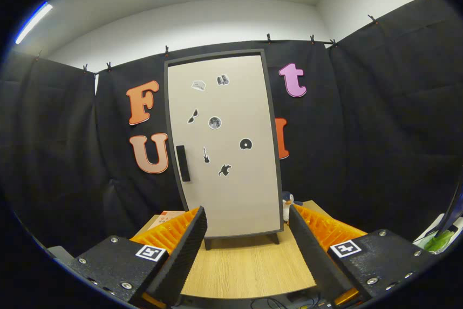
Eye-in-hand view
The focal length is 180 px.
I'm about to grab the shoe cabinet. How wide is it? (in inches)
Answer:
13.8 inches
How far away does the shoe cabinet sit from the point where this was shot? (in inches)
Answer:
23.3 inches
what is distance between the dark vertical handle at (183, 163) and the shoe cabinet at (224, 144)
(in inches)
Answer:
6.3 inches
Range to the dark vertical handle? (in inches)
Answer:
22.4 inches
